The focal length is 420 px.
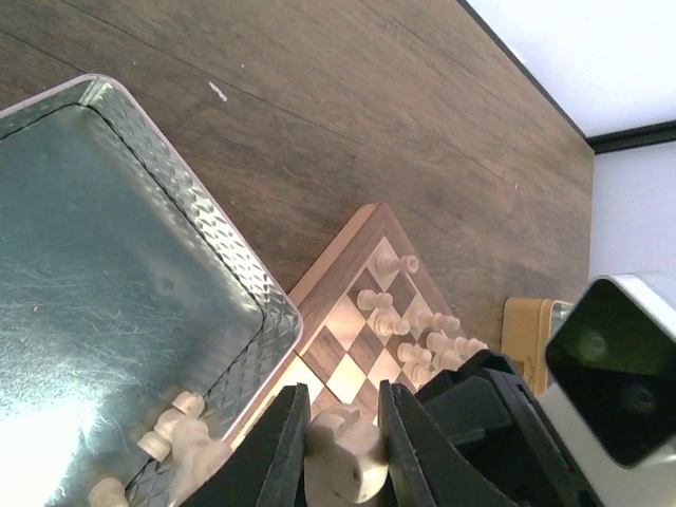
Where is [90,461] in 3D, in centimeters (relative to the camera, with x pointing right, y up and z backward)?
(-13.2, -10.7, -21.4)

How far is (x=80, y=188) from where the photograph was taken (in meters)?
0.21

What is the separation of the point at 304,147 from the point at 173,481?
233mm

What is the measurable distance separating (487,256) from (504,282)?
5.4cm

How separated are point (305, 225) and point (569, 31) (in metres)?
0.49

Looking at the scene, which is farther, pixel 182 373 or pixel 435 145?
pixel 435 145

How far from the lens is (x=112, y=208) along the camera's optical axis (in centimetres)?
22.4

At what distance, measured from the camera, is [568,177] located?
0.69 metres

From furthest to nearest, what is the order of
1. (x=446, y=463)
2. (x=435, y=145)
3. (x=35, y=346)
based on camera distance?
(x=435, y=145), (x=35, y=346), (x=446, y=463)

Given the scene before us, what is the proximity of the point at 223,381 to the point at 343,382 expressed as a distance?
92 mm

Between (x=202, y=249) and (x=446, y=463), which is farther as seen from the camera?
(x=202, y=249)

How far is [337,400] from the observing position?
11.88 inches

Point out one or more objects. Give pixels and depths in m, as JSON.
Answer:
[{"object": "silver tray", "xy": [106, 275], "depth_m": 0.221}]

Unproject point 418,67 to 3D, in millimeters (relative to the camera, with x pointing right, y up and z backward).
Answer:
(78, 193, -418)

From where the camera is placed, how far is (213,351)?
260 mm

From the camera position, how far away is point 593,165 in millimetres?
775

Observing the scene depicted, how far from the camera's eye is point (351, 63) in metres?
0.35

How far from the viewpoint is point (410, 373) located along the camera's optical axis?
0.36 m
